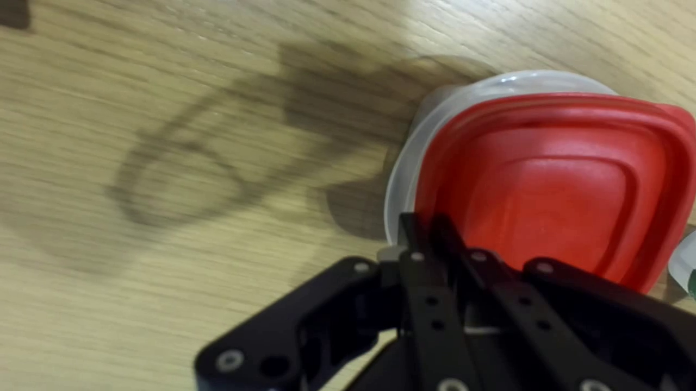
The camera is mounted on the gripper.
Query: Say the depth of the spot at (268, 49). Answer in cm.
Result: 20.6 centimetres
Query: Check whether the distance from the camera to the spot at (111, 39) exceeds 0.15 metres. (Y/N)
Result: Y
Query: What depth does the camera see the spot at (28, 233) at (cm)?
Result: 24.7 centimetres
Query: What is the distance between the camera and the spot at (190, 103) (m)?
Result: 0.216 metres
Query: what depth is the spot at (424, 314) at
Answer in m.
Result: 0.092 metres
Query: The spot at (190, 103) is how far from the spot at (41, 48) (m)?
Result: 0.072 metres
